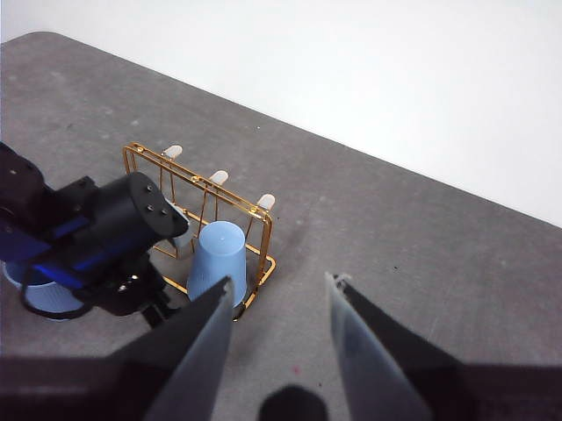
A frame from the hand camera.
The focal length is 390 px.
**In the approach direction, what's the distance between the fingertips and the blue cup seen at [219, 258] (cm)? Number only.**
29.8

**Work out how far left or right the blue cup seen at [219, 258] is from the claw. [cm] Number only. Use signs: + is right.**
-7.9

